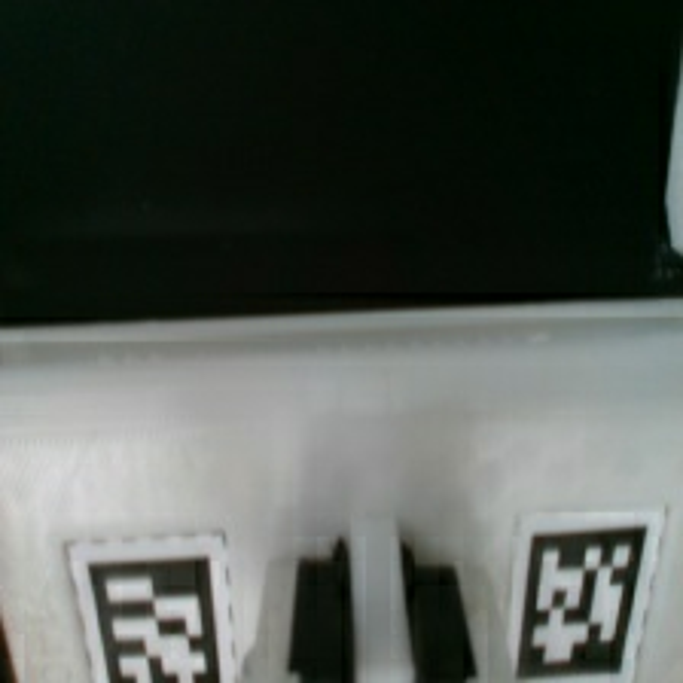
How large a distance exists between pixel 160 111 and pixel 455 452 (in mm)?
70

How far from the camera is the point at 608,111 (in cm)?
9.0

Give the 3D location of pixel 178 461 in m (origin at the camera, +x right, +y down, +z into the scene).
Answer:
(-0.036, 0.015, 0.103)

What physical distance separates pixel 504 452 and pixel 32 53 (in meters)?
0.101

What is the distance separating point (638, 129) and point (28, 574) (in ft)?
0.450

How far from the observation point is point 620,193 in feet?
0.307

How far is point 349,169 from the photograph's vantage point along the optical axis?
0.091 meters

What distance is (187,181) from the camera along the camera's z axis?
3.55 inches

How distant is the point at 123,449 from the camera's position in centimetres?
10.1

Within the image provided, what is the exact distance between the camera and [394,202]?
3.64 inches

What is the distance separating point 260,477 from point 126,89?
0.164 feet

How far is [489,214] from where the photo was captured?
0.307 feet

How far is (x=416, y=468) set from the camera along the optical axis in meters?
0.105

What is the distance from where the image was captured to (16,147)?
8.8 centimetres

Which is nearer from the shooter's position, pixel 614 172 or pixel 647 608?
pixel 614 172

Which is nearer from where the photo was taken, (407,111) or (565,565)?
(407,111)

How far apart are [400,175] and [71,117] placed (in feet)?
0.198

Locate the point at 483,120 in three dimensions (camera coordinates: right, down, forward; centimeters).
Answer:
(2.5, -2.2, 8.9)

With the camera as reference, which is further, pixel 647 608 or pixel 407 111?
pixel 647 608

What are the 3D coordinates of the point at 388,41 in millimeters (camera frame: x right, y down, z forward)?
(8, -29, 85)
